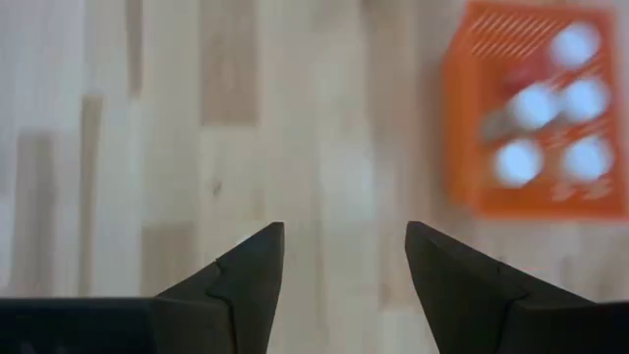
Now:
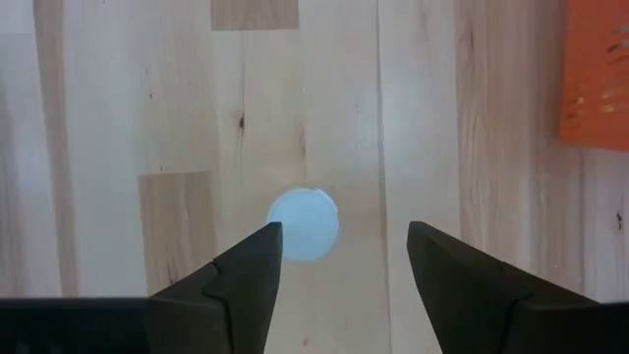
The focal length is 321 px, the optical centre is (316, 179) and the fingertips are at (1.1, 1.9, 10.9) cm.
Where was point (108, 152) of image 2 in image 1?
[120, 210]
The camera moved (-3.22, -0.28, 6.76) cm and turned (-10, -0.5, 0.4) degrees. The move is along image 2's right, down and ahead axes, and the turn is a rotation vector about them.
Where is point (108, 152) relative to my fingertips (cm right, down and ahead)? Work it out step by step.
In image 1: (120, 210)
Lens distortion: small
Without the rotation = (120, 210) rotated by (10, 0.5, -0.4) degrees = (124, 155)
Disparity in x = 124 - 108 = 16 px
Pixels from centre = 124 - 316 = -192 px
Depth = (focal length * move right - pixels from centre * move ahead) / disparity = (321 * (-3.22) - (-192) * 6.76) / 16 = (-1033.62 - (-1297.92)) / 16 = 264.3 / 16 = 16.5 cm
Right of the camera = (x - centre x) * depth / focal length = (108 - 316) * 16.5 / 321 = -10.7 cm
Down from the camera = (y - centre y) * depth / focal length = (152 - 179) * 16.5 / 321 = -1.4 cm
Offset = (right, down, depth) - fingertips = (-10.7, -1.4, 16.5) - (1.1, 1.9, 10.9) = (-11.8, -3.3, 5.6) cm
Between the fingers? no
